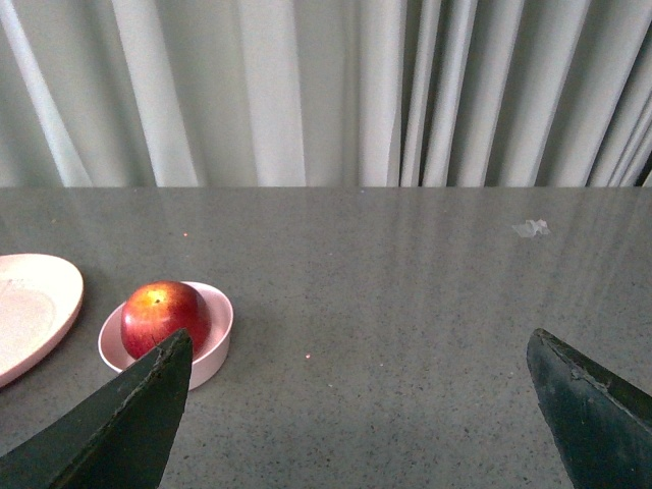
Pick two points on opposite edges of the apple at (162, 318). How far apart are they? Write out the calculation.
Physical size: about 7.4 cm
Endpoints: (121, 320), (208, 317)
Size in the image = sqrt((208 - 121)^2 + (320 - 317)^2) = 87 px
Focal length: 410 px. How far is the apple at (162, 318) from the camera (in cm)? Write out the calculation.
Distance = focal length * physical size / size in the image = 410 * 7.4 / 87 = 34.9 cm
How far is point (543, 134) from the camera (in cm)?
65.7
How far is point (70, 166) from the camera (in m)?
0.726
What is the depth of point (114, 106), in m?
0.685
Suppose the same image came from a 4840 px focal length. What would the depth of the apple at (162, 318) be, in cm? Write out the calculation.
Distance = focal length * physical size / size in the image = 4840 * 7.4 / 87 = 411.7 cm
